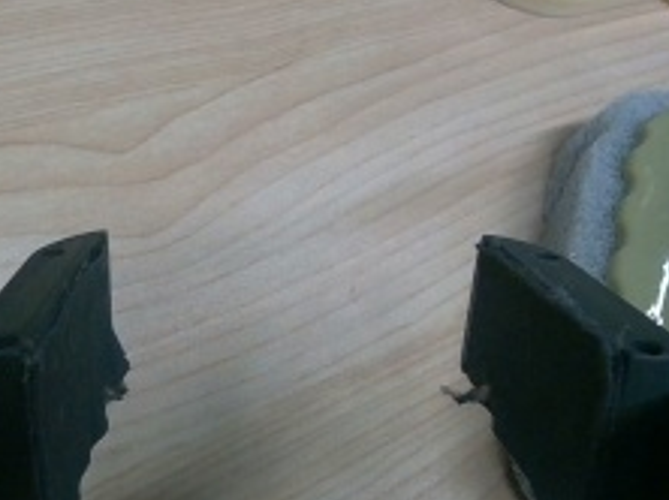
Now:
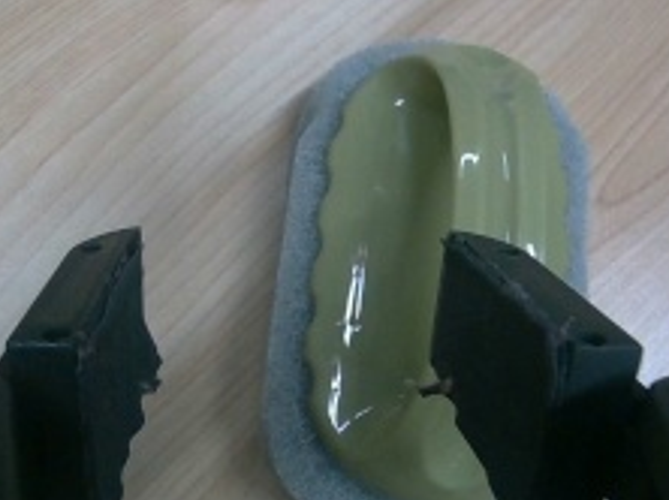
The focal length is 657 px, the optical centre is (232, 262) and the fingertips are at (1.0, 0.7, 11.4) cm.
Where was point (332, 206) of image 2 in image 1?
[637, 207]
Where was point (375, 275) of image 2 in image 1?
out of view
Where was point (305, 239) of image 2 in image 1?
[601, 232]
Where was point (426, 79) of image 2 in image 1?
out of view
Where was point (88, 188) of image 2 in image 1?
[342, 139]
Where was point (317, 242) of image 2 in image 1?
[617, 236]
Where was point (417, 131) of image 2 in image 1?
out of view
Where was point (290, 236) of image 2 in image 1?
[583, 227]
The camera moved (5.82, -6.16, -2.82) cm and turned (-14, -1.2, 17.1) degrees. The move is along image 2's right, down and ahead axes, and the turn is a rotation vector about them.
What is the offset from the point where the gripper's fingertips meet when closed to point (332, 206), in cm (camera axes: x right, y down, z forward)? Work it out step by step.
Same point in image 1: (637, 207)
Lens distortion: small
With the camera's turn undone = (637, 207) rotated by (14, 1.2, -17.1) degrees = (626, -94)
Disparity in y = -94 - 206 = -300 px
Pixels from centre = -94 - 262 = -356 px
Depth = (focal length * move down - pixels from centre * move ahead) / disparity = (657 * (-6.16) - (-356) * (-2.82)) / (-300) = (-4047.12 - 1003.92) / (-300) = -5051.04 / (-300) = 16.8 cm
Right of the camera = (x - centre x) * depth / focal length = (332 - 232) * 16.8 / 657 = 2.6 cm
Down from the camera = (y - centre y) * depth / focal length = (206 - 262) * 16.8 / 657 = -1.4 cm
Offset = (right, down, depth) - fingertips = (2.6, -1.4, 16.8) - (1.0, 0.7, 11.4) = (1.6, -2.1, 5.4) cm
Would the fingertips close on that exact spot? no
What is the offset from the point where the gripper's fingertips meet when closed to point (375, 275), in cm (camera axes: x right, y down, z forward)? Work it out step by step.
Same point in image 1: out of view, so can't triangulate
Depth by eye ~ 15.6 cm
Right of the camera = (x - centre x) * depth / focal length = (375 - 232) * 15.6 / 657 = 3.4 cm
Down from the camera = (y - centre y) * depth / focal length = (275 - 262) * 15.6 / 657 = 0.3 cm
Offset = (right, down, depth) - fingertips = (3.4, 0.3, 15.6) - (1.0, 0.7, 11.4) = (2.4, -0.4, 4.2) cm
Would the fingertips close on that exact spot? no
